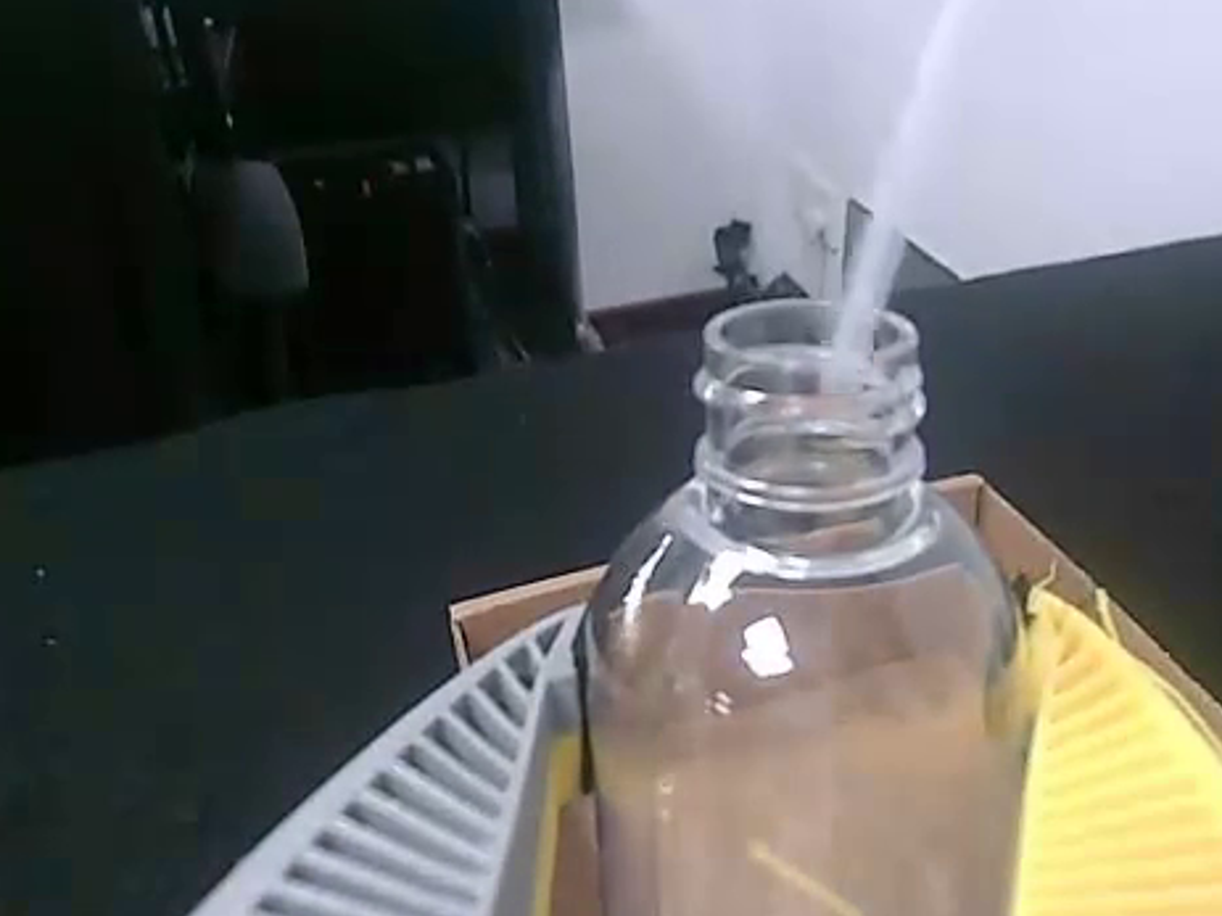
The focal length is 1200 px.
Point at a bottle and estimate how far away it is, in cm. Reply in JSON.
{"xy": [798, 645], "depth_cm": 10.6}
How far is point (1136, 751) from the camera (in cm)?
10.1
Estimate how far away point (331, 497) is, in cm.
46.1
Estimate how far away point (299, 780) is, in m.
0.339
